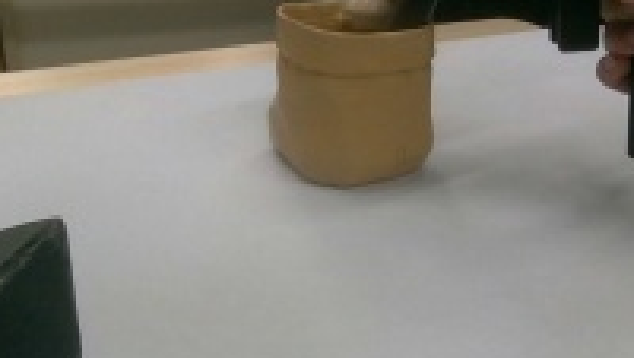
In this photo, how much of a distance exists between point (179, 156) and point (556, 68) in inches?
13.09

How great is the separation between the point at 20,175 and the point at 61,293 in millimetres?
259

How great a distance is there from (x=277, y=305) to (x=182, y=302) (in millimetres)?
35

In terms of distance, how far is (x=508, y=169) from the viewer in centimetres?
37.4

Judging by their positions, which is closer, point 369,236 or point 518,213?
point 369,236

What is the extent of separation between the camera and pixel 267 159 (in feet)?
1.17

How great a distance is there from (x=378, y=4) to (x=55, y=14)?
4.306 ft

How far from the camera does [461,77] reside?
19.87 inches

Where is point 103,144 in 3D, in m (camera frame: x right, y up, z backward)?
(-0.110, 0.018, -0.358)

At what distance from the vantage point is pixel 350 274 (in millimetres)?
276

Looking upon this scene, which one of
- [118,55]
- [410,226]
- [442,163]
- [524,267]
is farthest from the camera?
[118,55]

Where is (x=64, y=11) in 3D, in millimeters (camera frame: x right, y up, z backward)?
(-541, 360, -1498)

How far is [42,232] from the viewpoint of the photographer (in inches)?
3.28

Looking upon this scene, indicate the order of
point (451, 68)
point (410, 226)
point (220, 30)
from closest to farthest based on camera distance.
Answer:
point (410, 226), point (451, 68), point (220, 30)

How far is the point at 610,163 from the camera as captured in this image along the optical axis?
394mm

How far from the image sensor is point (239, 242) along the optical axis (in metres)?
0.29

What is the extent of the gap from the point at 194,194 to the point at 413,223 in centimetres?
10.2

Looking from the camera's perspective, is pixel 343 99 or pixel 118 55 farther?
pixel 118 55

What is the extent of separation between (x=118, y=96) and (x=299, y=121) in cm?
14.1

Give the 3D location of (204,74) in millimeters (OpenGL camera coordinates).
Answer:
(-74, 69, -461)

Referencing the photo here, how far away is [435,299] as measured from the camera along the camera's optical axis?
266 mm

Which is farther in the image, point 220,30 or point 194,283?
point 220,30

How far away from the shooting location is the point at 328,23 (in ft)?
1.16
